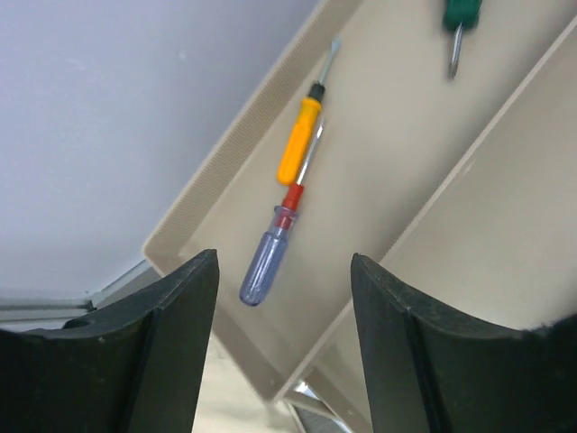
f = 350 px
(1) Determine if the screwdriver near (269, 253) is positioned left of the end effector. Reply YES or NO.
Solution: YES.
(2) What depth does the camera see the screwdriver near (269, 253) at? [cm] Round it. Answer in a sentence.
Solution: It's about 28 cm away.
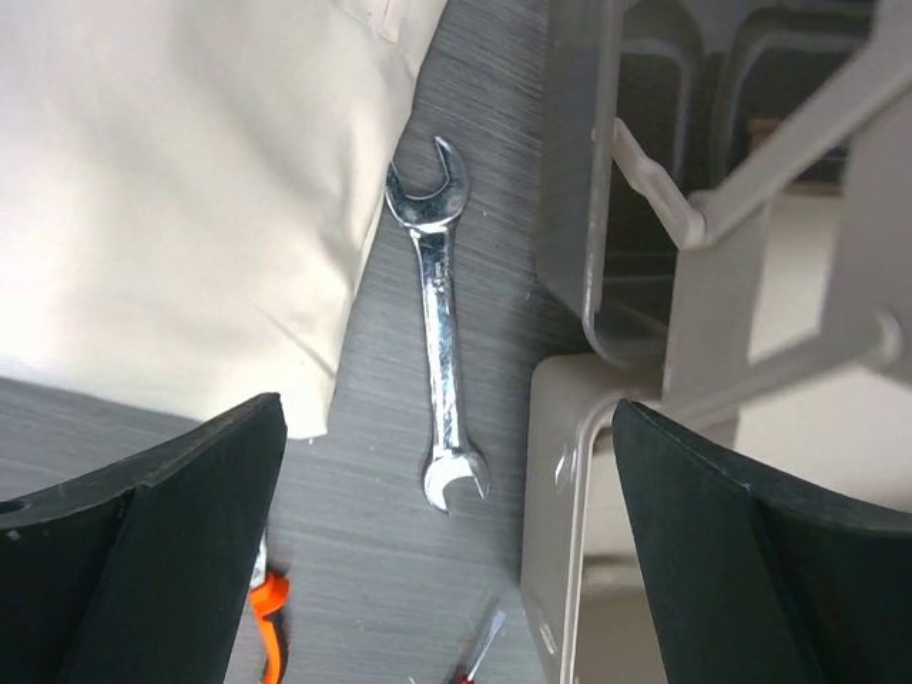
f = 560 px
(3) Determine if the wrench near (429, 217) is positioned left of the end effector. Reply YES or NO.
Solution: YES.
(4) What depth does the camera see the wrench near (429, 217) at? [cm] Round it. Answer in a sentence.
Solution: It's about 30 cm away.
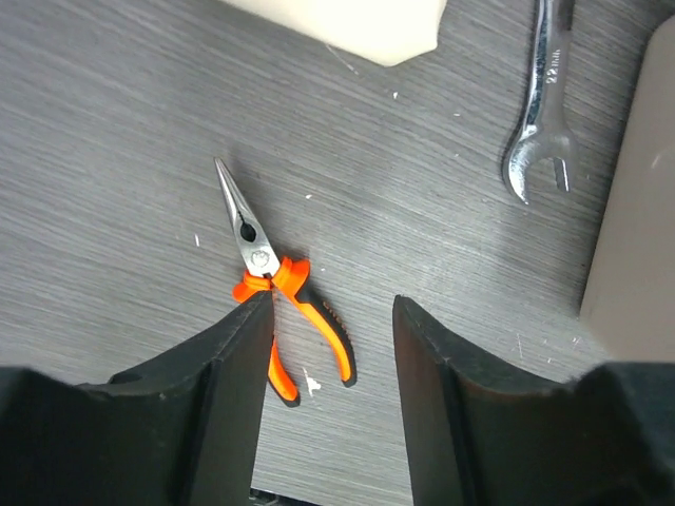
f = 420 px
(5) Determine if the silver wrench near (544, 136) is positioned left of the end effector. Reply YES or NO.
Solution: NO.
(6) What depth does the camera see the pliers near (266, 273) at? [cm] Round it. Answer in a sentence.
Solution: It's about 23 cm away.
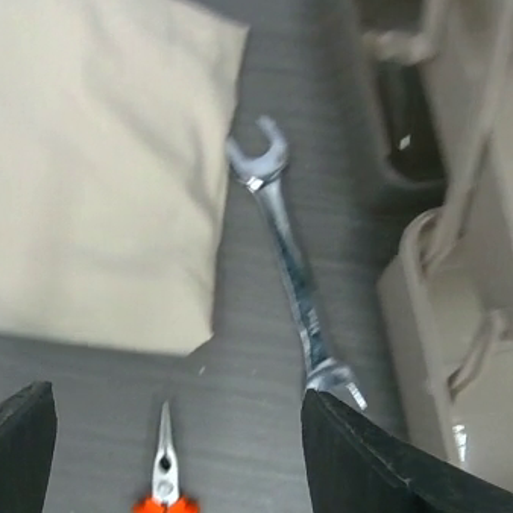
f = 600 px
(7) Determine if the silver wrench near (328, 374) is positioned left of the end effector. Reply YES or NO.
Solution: NO.
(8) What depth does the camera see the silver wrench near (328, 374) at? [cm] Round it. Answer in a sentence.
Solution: It's about 42 cm away.
